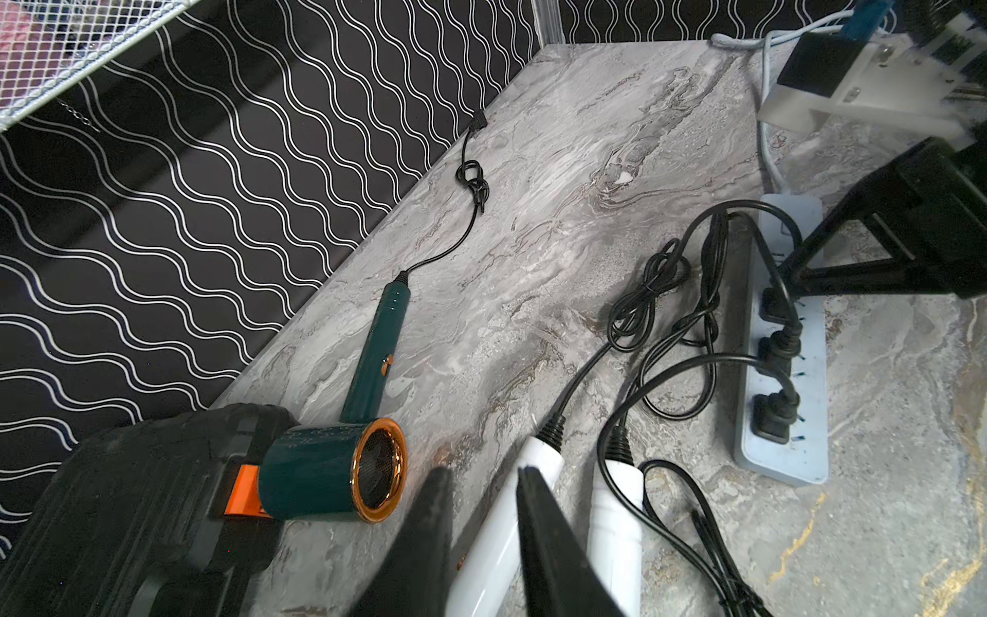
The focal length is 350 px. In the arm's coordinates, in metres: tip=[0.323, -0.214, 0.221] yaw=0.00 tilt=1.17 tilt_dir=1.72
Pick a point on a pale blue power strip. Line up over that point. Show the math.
Pale blue power strip: at (795, 455)
Where the gripper would land: (584, 546)
Offset right in the picture: about 0.142 m
Offset up in the picture: about 0.039 m
Picture right, in the arm's axes = (cos(yaw), sin(yaw)) = (cos(0.00), sin(0.00)) = (1.000, 0.000)
Picture up, in the arm's axes = (-sin(yaw), cos(yaw)) = (0.000, 1.000)
Move = offset right * picture right + offset up * picture up = 0.142 * (1.000, 0.000) + 0.039 * (0.000, 1.000) = (0.142, 0.039) m
New position = tip + move = (0.323, -0.214) + (0.142, 0.039) = (0.465, -0.175) m
Distance to move = sqrt(0.142^2 + 0.039^2) = 0.147 m
Lined up already (within 0.02 m)? 0.147 >= 0.02, so no
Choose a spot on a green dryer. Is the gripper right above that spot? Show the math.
Green dryer: at (320, 475)
Where the gripper would land: (584, 546)
Offset right in the picture: about -0.186 m
Offset up in the picture: about 0.044 m
Picture right, in the arm's axes = (cos(yaw), sin(yaw)) = (cos(0.00), sin(0.00)) = (1.000, 0.000)
Picture up, in the arm's axes = (-sin(yaw), cos(yaw)) = (0.000, 1.000)
Move = offset right * picture right + offset up * picture up = -0.186 * (1.000, 0.000) + 0.044 * (0.000, 1.000) = (-0.186, 0.044) m
New position = tip + move = (0.323, -0.214) + (-0.186, 0.044) = (0.137, -0.170) m
Distance to move = sqrt((-0.186)^2 + 0.044^2) = 0.191 m
Lined up (within 0.02 m)? 0.191 >= 0.02, so no
